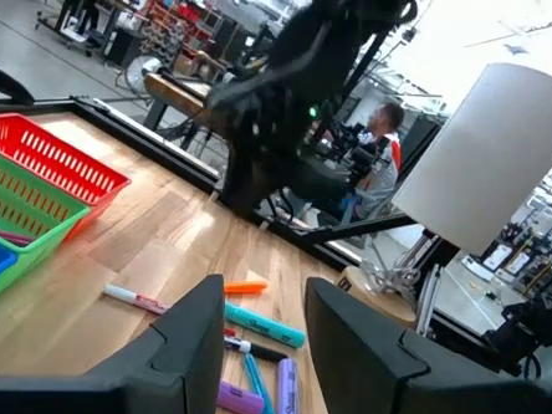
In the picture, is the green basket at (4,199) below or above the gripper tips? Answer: The green basket at (4,199) appears above the gripper tips in the picture.
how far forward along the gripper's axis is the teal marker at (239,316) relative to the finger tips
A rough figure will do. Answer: That'd be 0.28 metres.
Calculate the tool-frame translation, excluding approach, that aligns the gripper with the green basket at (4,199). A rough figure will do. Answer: It's 0.22 metres to the left and 0.05 metres down in the gripper's frame.
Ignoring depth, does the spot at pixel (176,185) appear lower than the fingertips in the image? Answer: No.
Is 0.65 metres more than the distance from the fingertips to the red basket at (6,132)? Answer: yes
